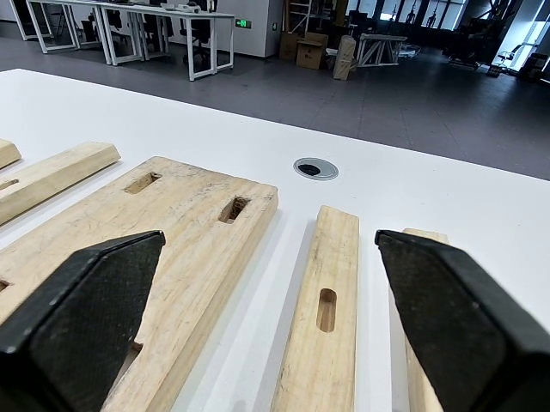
Q1. Which of the two, point (418, 301) or point (294, 244), is further from the camera? Tell me briefly.
A1. Point (294, 244), by depth.

Q2. Which of the two, point (387, 220) or point (33, 143), is further from the camera? Tell me briefly.
A2. Point (33, 143), by depth.

Q3. Which of the two, point (178, 194) or point (418, 220), is further from the camera? Tell me briefly.
A3. Point (418, 220), by depth.

Q4. Work out how far point (178, 194) is from point (418, 301). No need to be exact. Tell me briefly.
A4. About 20 centimeters, straight-line.

